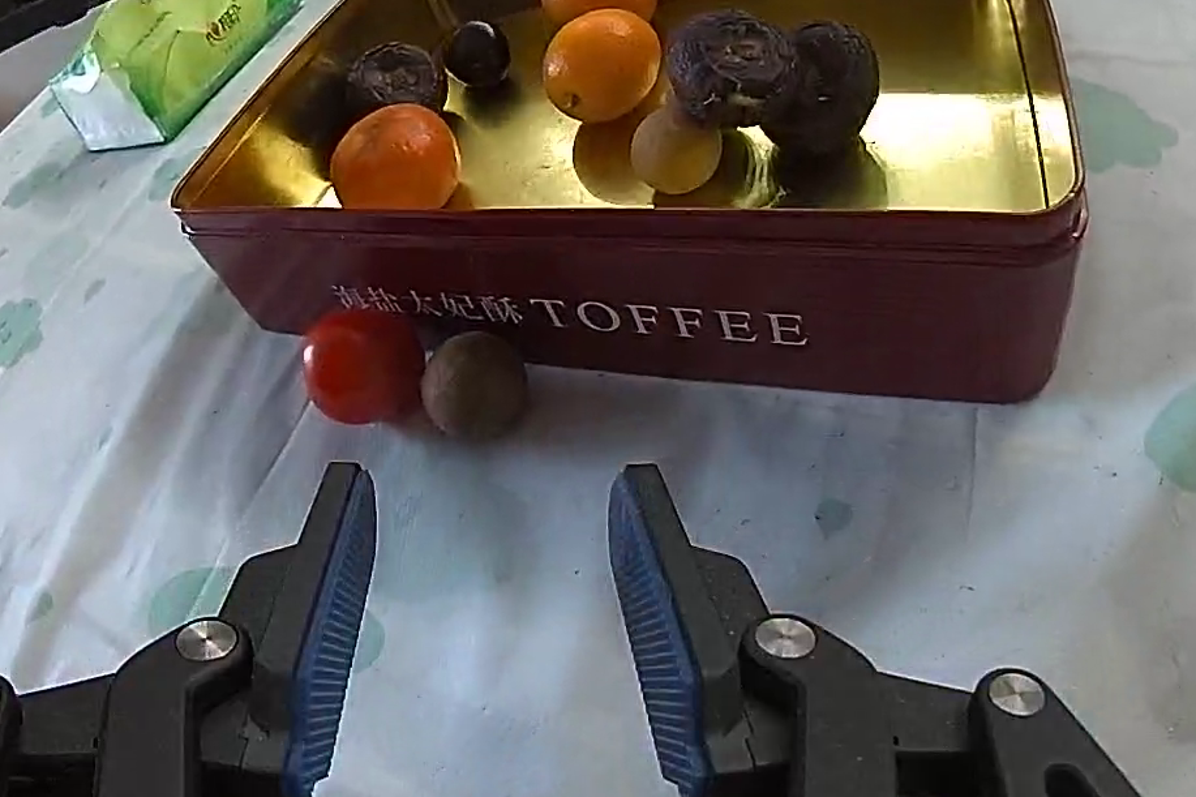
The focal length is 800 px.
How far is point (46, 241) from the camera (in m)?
0.381
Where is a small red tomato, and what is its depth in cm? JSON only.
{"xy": [363, 358], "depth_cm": 19.2}
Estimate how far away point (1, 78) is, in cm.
160.6
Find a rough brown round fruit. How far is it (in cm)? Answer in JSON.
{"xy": [472, 386], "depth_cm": 17.8}
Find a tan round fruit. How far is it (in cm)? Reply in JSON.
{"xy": [674, 157], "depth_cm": 20.8}
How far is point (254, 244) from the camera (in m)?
0.209
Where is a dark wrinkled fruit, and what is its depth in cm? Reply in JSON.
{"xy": [733, 68], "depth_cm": 18.8}
